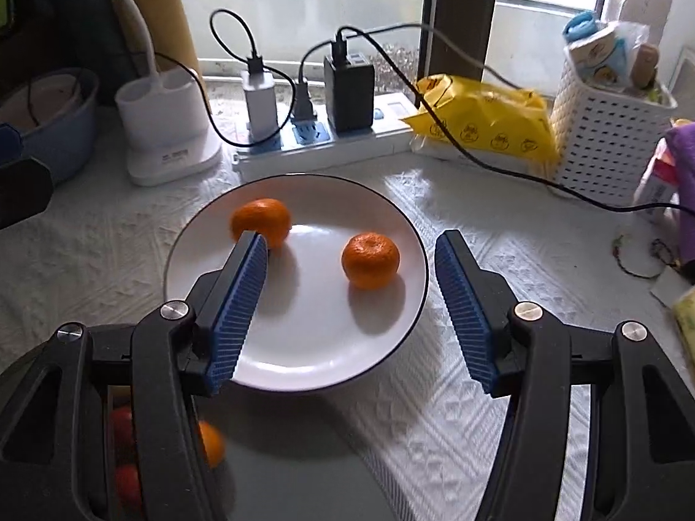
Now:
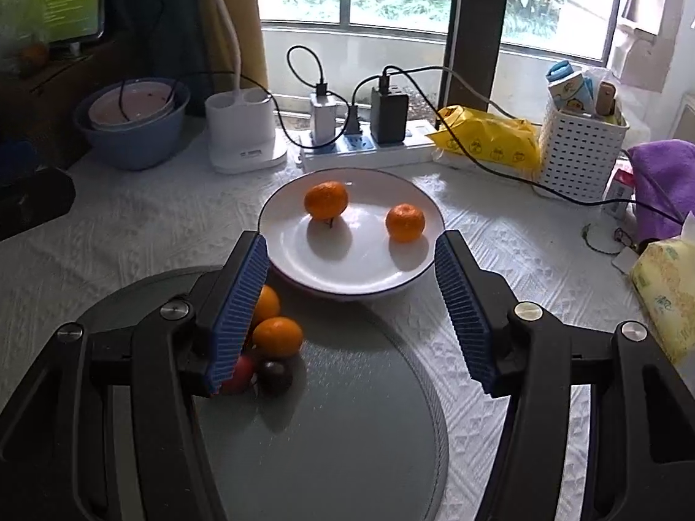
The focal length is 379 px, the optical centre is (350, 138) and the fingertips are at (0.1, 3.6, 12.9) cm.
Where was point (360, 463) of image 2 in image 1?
out of view
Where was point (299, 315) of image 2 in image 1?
[227, 405]
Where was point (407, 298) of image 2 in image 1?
[374, 378]
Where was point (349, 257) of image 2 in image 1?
[294, 313]
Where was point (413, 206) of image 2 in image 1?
[381, 237]
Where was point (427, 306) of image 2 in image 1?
[403, 386]
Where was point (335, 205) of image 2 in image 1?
[269, 239]
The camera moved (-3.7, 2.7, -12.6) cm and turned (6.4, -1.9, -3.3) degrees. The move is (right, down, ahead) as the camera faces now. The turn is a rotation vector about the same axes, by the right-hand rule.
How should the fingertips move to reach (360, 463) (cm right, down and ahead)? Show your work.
Match in image 1: out of view, so can't triangulate
Estimated depth ~ 17.7 cm
Right of the camera ~ 0.7 cm
Down from the camera ~ 21.0 cm
From the fingertips = (right, down, depth) - fingertips = (0.7, 21.0, 17.7) - (0.1, 3.6, 12.9) = (0.6, 17.4, 4.8) cm
Is that point where the fingertips would close? no
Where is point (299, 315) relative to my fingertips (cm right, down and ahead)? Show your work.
Match in image 1: (227, 405)
Lens distortion: too large to triangulate
Estimated depth ~ 28.6 cm
Right of the camera ~ -4.2 cm
Down from the camera ~ 14.7 cm
From the fingertips = (right, down, depth) - fingertips = (-4.2, 14.7, 28.6) - (0.1, 3.6, 12.9) = (-4.3, 11.1, 15.7) cm
Is that point where the fingertips would close? no
